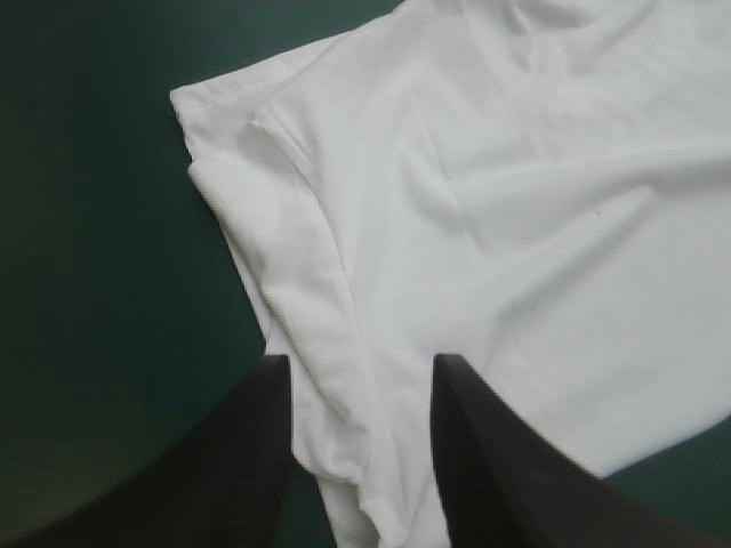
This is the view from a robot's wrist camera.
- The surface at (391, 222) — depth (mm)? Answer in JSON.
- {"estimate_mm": 346}
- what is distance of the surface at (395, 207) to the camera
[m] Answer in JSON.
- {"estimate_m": 0.348}
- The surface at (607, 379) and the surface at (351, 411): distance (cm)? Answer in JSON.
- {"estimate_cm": 15.2}
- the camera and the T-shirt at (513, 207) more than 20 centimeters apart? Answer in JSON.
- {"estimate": true}
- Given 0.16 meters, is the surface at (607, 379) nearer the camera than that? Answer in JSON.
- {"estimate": false}
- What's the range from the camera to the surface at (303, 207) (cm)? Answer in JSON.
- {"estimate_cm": 34.2}
